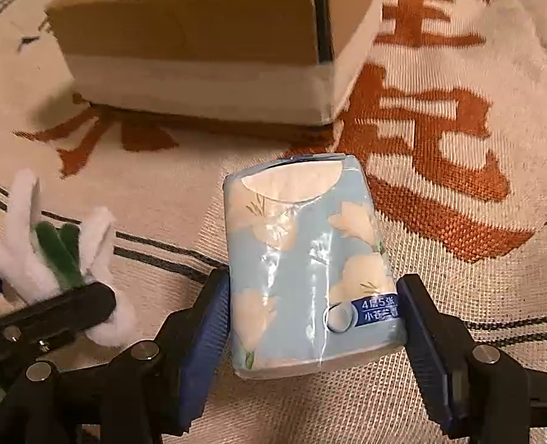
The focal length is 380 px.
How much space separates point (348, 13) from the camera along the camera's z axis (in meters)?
0.181

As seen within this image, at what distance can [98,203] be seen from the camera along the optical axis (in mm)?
239

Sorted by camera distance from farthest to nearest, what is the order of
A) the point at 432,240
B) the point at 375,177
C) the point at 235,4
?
1. the point at 375,177
2. the point at 432,240
3. the point at 235,4

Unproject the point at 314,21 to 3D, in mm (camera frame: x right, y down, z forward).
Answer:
(18, -94, 158)

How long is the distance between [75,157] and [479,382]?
30.2 centimetres

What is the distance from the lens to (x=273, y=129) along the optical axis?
22.7 cm

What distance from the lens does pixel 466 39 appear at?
10.54 inches

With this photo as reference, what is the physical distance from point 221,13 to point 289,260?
0.130 meters

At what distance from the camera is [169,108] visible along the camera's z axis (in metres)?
0.236

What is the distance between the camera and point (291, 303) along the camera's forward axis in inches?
4.19

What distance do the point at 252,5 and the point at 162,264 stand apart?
14.3 centimetres

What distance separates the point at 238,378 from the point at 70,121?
0.901 feet

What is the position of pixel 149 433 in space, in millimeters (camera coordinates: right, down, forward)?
(-23, 39, 58)

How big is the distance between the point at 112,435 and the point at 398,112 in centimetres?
24.0

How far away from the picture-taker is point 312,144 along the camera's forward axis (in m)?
0.228

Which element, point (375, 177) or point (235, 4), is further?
point (375, 177)

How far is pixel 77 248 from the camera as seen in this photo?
0.151m

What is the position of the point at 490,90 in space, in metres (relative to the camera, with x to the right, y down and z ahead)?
(0.156, -0.093, 0.226)

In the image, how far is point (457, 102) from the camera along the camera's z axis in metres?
0.226

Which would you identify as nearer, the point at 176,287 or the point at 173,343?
the point at 173,343

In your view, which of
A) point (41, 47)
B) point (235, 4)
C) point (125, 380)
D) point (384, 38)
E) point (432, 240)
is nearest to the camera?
point (125, 380)

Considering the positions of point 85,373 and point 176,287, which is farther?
point 176,287

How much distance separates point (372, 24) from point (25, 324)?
0.902 ft
